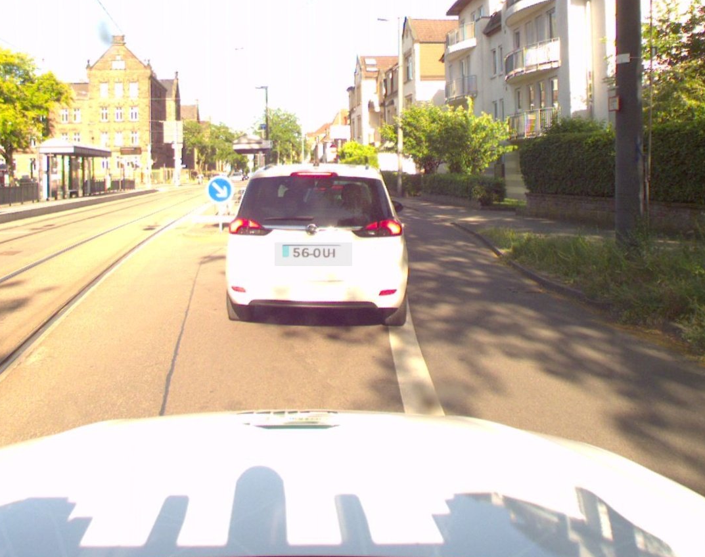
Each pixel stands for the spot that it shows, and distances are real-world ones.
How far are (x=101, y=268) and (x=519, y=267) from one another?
6.72 meters

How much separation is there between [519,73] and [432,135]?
4704mm

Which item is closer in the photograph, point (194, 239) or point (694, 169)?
point (694, 169)

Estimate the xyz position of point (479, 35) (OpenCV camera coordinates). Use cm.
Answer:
(687, -1310, 3412)

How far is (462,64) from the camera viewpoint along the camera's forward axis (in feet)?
123

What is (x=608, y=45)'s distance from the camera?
23.6m

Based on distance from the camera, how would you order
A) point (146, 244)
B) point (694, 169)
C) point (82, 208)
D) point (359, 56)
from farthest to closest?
point (359, 56) > point (82, 208) > point (146, 244) > point (694, 169)

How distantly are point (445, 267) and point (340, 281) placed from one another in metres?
5.05

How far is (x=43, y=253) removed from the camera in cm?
1213

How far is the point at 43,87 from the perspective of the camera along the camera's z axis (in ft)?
171

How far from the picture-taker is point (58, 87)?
52.7 metres

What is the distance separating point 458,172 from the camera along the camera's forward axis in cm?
2974

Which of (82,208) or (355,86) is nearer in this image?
(82,208)

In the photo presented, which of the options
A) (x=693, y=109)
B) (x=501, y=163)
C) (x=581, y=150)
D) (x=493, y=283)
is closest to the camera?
(x=493, y=283)

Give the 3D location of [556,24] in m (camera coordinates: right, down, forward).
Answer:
(8.15, -10.12, 25.46)

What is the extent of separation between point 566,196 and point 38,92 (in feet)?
164

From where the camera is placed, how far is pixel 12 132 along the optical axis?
4870 cm

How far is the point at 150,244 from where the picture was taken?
44.6ft

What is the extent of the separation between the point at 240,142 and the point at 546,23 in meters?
14.8

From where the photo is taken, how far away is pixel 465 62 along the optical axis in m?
36.4

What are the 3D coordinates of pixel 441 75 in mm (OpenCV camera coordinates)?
(6788, -15603, 48728)

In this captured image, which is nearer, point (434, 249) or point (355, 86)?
point (434, 249)

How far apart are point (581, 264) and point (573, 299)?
43 cm
